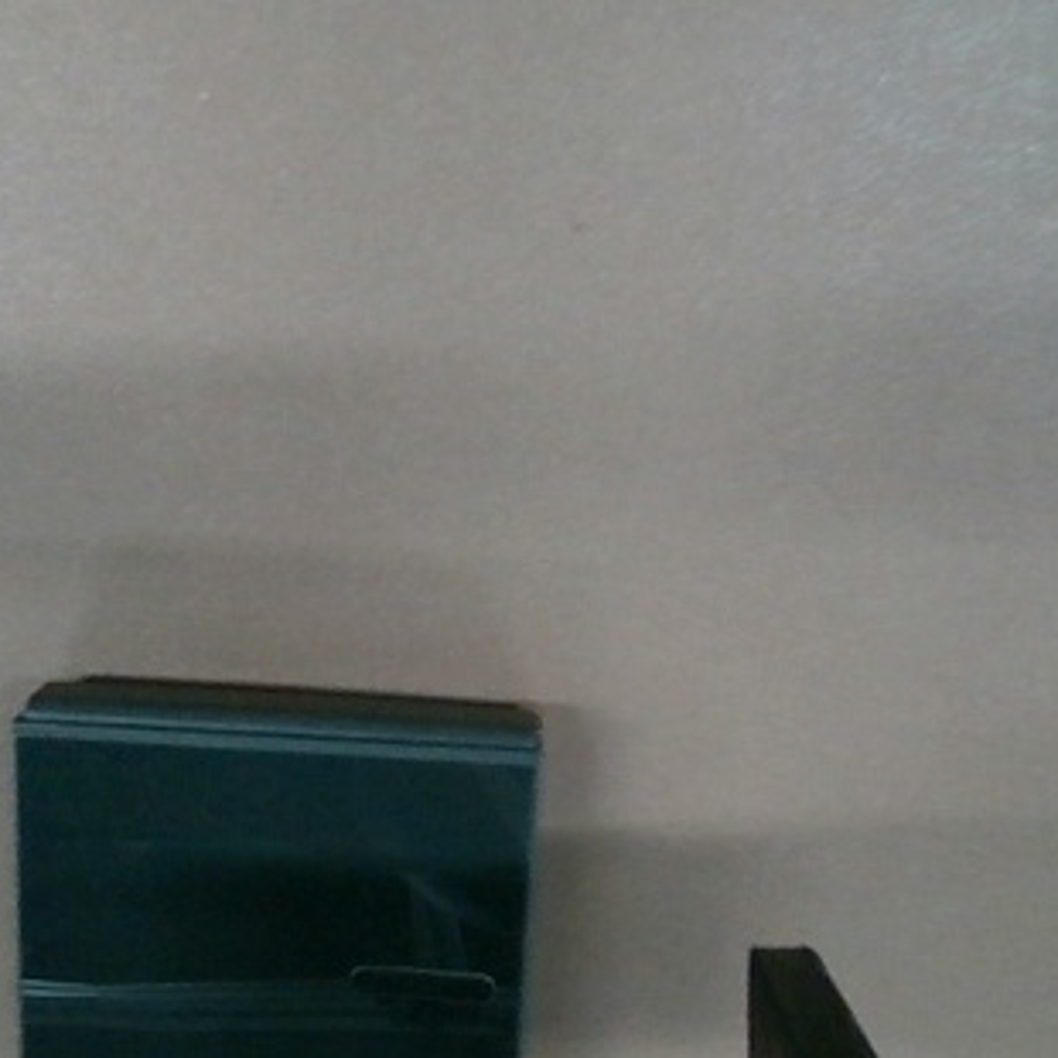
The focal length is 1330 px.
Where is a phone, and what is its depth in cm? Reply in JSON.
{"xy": [274, 984], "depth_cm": 17.8}
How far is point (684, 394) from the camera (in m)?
0.179
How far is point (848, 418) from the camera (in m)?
0.178
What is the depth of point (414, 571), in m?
0.186
